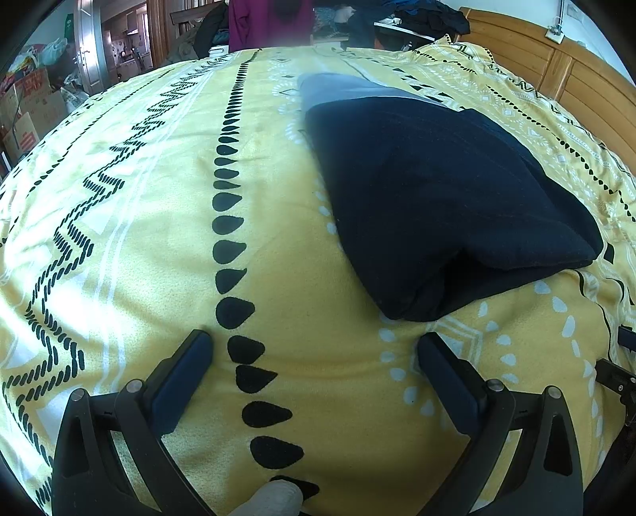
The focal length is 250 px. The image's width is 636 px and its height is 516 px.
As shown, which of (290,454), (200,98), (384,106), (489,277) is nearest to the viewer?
(290,454)

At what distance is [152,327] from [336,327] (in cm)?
8.5

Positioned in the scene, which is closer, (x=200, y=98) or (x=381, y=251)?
(x=381, y=251)

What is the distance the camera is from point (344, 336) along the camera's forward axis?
100mm

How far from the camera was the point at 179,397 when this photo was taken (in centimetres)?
6.9

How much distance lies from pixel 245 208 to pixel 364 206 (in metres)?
0.069

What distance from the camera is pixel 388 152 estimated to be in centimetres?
13.2

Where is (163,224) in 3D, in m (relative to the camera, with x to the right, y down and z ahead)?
(-0.094, -0.027, 0.129)

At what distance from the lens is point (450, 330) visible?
0.334 feet

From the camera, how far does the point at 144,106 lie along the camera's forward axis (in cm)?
27.5

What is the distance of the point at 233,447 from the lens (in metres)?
0.071

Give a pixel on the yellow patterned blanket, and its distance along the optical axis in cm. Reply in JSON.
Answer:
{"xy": [159, 222], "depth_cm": 12.9}

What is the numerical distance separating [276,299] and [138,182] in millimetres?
160

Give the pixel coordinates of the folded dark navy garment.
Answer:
(445,199)

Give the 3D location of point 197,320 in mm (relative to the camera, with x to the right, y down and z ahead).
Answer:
(-53, 24, 100)

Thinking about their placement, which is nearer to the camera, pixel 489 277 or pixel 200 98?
pixel 489 277

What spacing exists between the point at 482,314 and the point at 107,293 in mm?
202

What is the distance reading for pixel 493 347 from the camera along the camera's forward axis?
9.5cm

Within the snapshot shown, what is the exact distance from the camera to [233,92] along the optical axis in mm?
285
